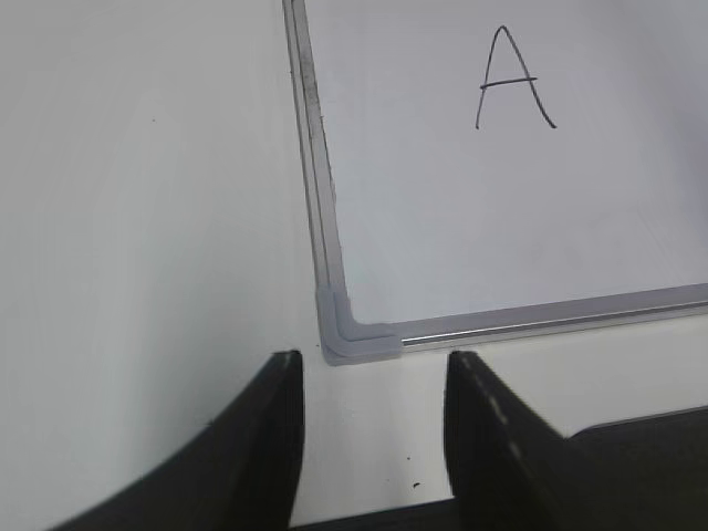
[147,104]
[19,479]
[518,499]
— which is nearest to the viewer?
[518,499]

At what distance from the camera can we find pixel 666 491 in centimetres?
29.2

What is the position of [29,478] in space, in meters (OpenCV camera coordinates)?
(-0.166, 0.116, 0.277)

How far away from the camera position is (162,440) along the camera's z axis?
29.3 cm

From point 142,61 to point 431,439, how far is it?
0.346m

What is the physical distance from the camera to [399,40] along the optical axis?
44.0 centimetres

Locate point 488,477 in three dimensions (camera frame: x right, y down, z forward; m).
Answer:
(0.020, 0.035, 0.085)

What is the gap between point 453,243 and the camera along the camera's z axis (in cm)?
35.3

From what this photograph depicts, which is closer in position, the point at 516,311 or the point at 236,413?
the point at 236,413

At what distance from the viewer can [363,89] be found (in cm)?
41.4

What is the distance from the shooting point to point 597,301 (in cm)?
33.8

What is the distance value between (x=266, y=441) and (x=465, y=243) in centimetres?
28.4

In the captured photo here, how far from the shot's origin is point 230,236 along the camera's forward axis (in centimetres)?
35.2

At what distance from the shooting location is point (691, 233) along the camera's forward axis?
371 mm

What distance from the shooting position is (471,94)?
41.7 centimetres

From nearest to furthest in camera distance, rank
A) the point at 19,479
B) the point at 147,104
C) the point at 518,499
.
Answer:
the point at 518,499 < the point at 19,479 < the point at 147,104

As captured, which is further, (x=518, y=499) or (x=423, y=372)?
(x=423, y=372)

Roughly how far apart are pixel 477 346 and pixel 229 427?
262 mm

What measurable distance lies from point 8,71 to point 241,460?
446mm

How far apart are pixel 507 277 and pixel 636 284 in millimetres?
83

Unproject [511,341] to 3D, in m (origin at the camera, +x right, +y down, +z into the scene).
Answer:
(0.093, 0.055, 0.329)

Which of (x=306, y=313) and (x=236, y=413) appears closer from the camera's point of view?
(x=236, y=413)

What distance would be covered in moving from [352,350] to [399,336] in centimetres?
3.0
